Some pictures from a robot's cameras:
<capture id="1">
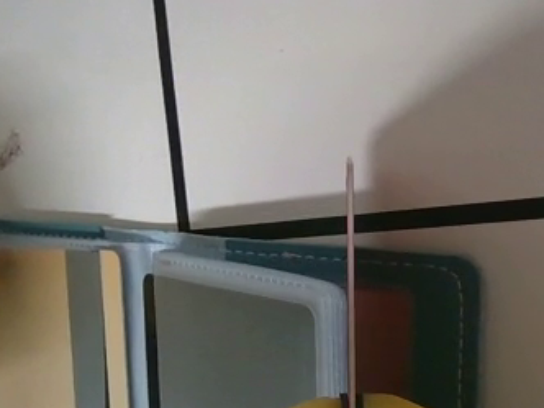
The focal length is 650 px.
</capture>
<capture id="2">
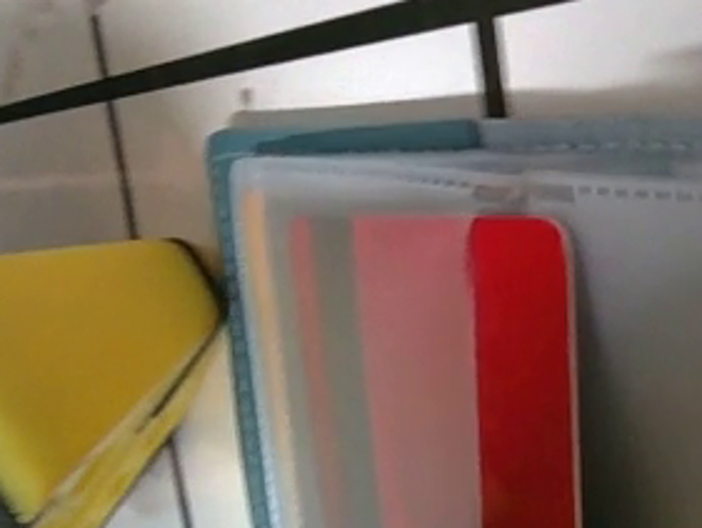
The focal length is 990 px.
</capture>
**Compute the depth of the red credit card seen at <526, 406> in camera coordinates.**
I'd say 8.6 cm.

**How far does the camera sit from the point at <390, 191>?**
It's roughly 11.5 cm from the lens.

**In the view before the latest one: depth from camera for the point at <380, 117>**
13.1 cm.

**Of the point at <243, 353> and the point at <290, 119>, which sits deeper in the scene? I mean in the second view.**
The more distant is the point at <243, 353>.

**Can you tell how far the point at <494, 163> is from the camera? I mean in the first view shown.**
About 11.9 cm.

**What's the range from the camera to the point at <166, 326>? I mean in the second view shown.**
Roughly 14.4 cm.

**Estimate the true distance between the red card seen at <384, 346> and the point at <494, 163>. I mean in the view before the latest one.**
Roughly 4.4 cm in a straight line.

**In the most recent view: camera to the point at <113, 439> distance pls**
The camera is 13.6 cm from the point at <113, 439>.

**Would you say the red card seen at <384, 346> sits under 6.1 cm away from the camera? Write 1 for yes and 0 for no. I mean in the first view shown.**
0

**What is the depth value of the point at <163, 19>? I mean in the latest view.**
Around 16.2 cm.

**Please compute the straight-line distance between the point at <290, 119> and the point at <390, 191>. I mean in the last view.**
~2.7 cm

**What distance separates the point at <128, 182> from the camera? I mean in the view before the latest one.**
Roughly 17.3 cm from the viewpoint.

